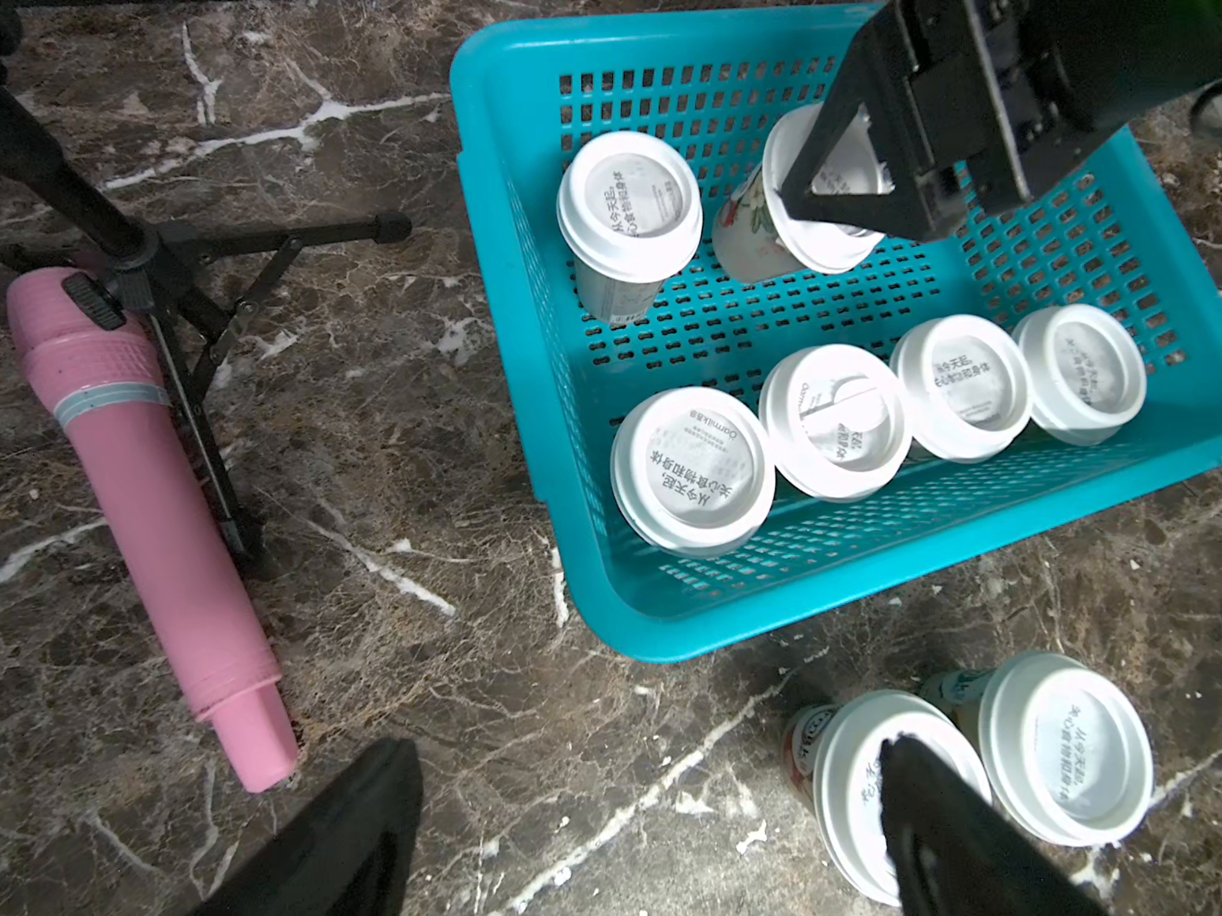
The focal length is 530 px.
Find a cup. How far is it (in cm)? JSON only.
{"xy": [627, 195], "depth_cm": 25.7}
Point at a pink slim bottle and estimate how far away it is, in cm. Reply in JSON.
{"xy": [90, 369], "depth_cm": 22.6}
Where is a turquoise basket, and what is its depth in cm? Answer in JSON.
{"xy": [686, 76], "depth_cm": 27.4}
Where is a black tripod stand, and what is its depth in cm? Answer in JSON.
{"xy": [148, 261], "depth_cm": 20.7}
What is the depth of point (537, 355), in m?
0.197
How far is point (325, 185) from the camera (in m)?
0.313
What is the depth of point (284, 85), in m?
0.325
